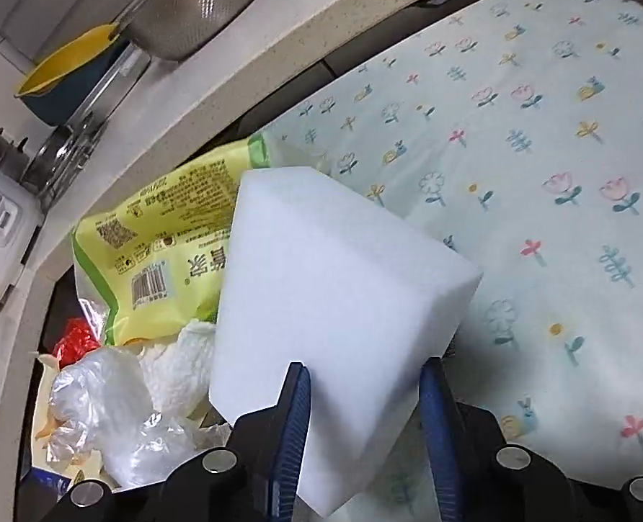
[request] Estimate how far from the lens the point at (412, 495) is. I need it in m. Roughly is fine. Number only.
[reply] 0.17
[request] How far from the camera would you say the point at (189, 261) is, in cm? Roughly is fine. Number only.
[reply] 24
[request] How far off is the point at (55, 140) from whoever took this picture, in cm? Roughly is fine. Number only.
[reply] 84
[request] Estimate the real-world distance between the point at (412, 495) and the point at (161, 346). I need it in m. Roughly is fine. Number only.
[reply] 0.16
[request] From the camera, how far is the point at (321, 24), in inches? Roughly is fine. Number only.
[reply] 14
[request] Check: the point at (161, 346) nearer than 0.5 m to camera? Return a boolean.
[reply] true
